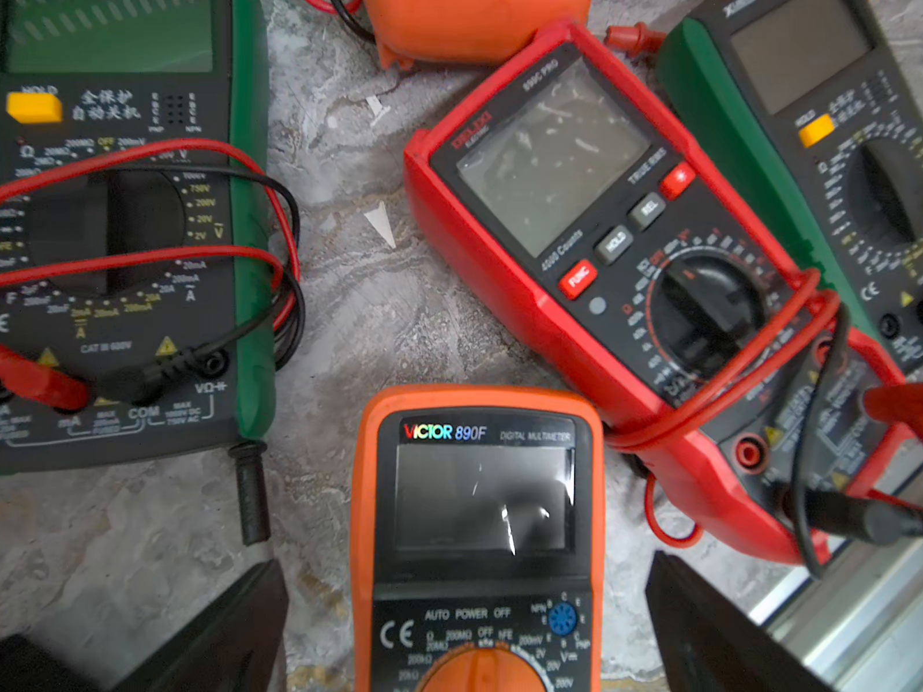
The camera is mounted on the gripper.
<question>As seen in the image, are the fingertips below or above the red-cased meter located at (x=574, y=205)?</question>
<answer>Below.</answer>
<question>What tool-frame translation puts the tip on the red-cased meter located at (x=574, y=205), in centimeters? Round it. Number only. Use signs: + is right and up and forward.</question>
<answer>3, 7, 6</answer>
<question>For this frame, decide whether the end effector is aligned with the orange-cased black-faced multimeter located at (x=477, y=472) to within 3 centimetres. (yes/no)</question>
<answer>Yes.</answer>
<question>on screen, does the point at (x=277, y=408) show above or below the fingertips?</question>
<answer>Above.</answer>
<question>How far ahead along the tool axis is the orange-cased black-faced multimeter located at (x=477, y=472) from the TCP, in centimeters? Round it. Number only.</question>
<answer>2</answer>
